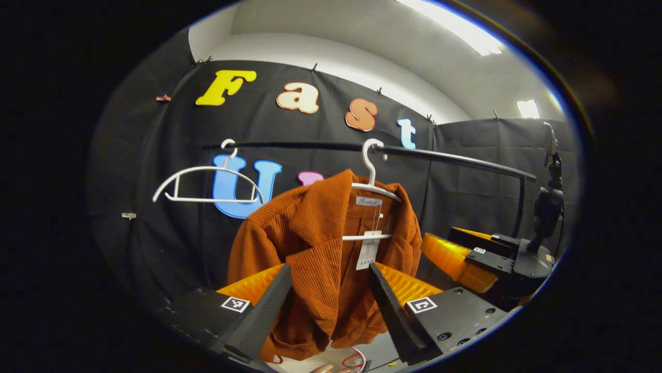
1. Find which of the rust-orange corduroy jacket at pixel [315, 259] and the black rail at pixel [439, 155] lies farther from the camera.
The black rail.
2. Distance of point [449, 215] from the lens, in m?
0.889 m.
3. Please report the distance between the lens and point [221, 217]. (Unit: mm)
618 mm.
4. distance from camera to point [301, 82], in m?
0.755 m.
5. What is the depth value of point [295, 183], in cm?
74.8 cm.
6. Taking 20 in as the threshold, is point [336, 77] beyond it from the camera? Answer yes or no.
Yes.
